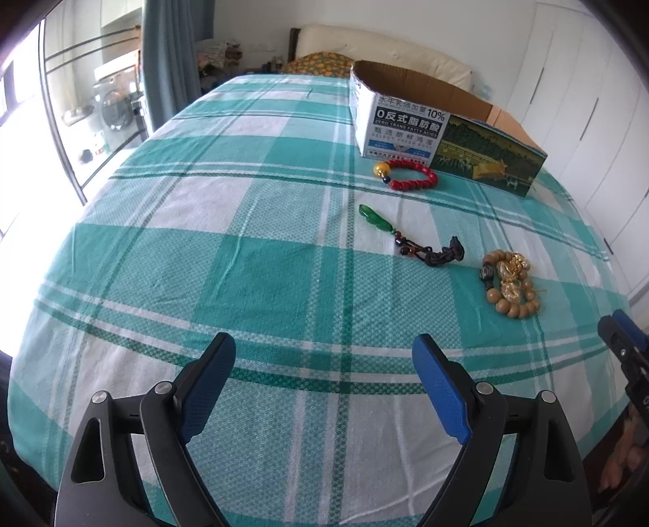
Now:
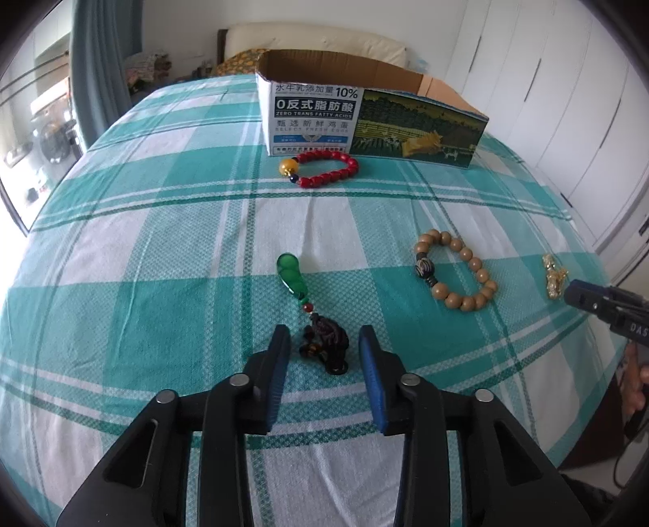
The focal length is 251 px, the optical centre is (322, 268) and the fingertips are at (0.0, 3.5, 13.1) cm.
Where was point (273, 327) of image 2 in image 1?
[371, 292]
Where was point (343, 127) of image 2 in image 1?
[428, 143]
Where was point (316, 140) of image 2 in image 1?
[404, 151]
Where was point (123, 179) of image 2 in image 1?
[219, 149]
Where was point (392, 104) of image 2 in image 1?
[470, 131]
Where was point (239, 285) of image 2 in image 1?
[343, 255]
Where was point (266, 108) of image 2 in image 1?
[367, 114]
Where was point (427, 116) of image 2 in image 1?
[497, 146]
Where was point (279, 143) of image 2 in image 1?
[373, 147]
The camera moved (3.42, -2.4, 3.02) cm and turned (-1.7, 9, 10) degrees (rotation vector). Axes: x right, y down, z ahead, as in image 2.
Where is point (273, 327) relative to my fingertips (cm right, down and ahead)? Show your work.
Match in image 1: (371, 292)
Lens distortion: small
With the camera's turn undone = (371, 292) rotated by (1.7, -9, -10) degrees = (334, 279)
Shift in x = 334 - 273 = 61 px
Pixels from centre = 334 - 322 = 12 px
Depth = (focal length × move right - pixels from centre × move ahead) / shift = (251 × 3.42 - 12 × 3.02) / 61 = (858.42 - 36.24) / 61 = 822.18 / 61 = 13.5 cm
Right of the camera = (x - centre x) × depth / focal length = (273 - 322) × 13.5 / 251 = -2.6 cm
Down from the camera = (y - centre y) × depth / focal length = (327 - 268) × 13.5 / 251 = 3.2 cm
From the fingertips = (right, down, depth) - fingertips = (-2.6, 3.2, 13.5) - (0.0, 3.5, 13.1) = (-2.6, -0.3, 0.4) cm
Would the fingertips close on that exact spot? maybe
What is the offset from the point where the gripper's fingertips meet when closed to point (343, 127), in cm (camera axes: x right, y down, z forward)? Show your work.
Match in image 1: (428, 143)
Lens distortion: too large to triangulate
Depth by eye ≈ 22.0 cm
Right of the camera ≈ 2.1 cm
Down from the camera ≈ -14.1 cm
From the fingertips = (right, down, depth) - fingertips = (2.1, -14.1, 22.0) - (0.0, 3.5, 13.1) = (2.1, -17.6, 8.9) cm
Would the fingertips close on that exact spot? no
